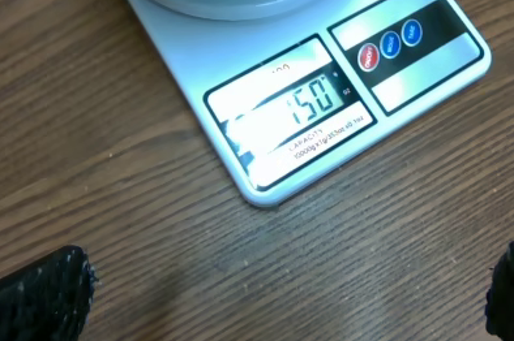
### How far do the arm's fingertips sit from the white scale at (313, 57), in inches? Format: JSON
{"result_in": 5}

